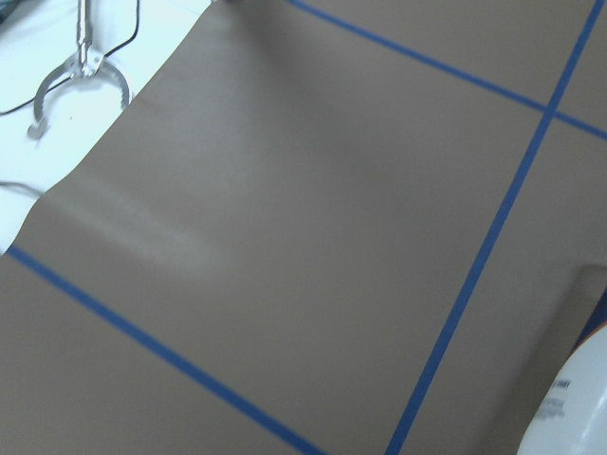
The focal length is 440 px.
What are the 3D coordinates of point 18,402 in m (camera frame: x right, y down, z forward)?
(-0.243, 0.147, 0.372)

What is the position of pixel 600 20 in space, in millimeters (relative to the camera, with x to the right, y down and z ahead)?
(349, -246, 513)

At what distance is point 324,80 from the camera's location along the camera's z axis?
1.603ft

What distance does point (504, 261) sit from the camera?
413 mm

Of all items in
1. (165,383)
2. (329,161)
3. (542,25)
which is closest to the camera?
(165,383)

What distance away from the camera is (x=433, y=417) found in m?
0.37

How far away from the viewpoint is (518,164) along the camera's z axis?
44.8 cm

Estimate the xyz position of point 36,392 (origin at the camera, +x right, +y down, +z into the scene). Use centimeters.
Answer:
(-22.9, 14.0, 37.5)

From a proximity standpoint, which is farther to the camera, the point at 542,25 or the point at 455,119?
the point at 542,25

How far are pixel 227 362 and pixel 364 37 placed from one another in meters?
0.39

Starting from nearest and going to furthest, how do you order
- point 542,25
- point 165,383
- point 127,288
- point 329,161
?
point 165,383 → point 127,288 → point 329,161 → point 542,25

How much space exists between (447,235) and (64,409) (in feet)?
1.22

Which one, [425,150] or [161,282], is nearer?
[161,282]

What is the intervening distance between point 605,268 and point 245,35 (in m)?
0.45

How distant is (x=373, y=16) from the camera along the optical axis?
0.52 m

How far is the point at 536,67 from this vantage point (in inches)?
19.32

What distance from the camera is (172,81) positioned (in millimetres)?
489

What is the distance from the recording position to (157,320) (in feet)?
1.30

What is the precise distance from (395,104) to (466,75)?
0.296 ft

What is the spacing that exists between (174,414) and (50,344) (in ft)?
0.42

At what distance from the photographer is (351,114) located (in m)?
0.47

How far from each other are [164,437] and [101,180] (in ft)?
0.83

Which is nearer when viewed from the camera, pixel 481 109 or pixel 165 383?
pixel 165 383
